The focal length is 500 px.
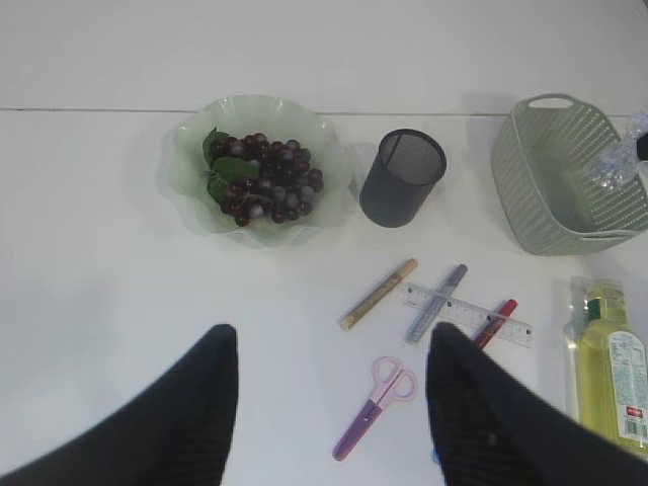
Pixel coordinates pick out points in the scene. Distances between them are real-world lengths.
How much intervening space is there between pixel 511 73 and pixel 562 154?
0.176 metres

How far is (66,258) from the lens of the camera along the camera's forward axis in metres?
0.556

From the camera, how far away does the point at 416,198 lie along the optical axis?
0.594m

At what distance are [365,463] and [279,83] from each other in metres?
0.515

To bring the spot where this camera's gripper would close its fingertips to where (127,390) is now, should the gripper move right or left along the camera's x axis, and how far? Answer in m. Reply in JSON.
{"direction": "left", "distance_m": 0.200}

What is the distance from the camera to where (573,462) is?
0.218 feet

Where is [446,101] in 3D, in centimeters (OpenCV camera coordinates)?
(18.8, -19.3, 77.7)

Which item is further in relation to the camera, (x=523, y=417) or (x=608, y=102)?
(x=608, y=102)

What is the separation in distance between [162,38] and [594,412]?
744mm

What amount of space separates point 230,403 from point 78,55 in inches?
28.31

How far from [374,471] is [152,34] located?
2.133 ft

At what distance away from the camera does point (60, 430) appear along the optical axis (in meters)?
0.477

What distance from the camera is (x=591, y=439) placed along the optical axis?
0.073 m

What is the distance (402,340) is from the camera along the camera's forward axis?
0.578m

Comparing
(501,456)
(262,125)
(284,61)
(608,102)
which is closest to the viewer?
(501,456)

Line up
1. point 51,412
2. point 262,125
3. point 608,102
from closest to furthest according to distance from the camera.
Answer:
1. point 51,412
2. point 262,125
3. point 608,102

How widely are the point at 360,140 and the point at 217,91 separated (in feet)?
0.705

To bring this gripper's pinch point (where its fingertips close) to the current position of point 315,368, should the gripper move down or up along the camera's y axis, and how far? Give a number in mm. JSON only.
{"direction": "down", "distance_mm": 124}

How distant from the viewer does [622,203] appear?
65.8 cm

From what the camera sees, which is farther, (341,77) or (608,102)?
(608,102)

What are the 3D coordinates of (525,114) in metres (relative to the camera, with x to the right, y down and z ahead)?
(0.278, -0.154, 0.694)

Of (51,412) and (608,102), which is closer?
(51,412)

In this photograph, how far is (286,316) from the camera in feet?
1.864

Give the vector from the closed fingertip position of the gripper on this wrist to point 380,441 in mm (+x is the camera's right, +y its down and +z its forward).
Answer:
(55, 193, 401)

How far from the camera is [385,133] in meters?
0.725

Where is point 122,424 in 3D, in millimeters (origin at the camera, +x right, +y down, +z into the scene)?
(-31, 30, 77)

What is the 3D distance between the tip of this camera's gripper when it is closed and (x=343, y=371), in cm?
44.8
